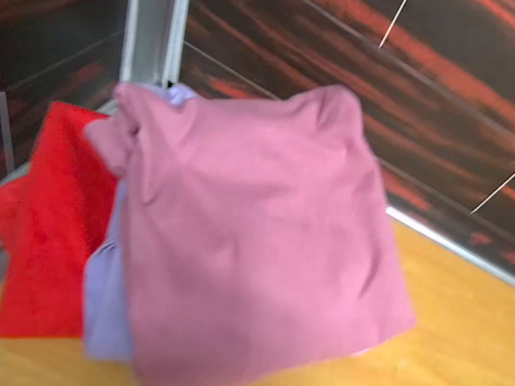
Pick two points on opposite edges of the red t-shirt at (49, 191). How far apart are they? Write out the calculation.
Physical size ≈ 16.6 cm
Opposite edges: (13, 338), (71, 106)
Size in the image = √((71 - 13)² + (338 - 106)²) = 239 px
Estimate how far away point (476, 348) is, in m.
0.405
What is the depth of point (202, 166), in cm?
23.3
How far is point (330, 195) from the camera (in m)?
0.260
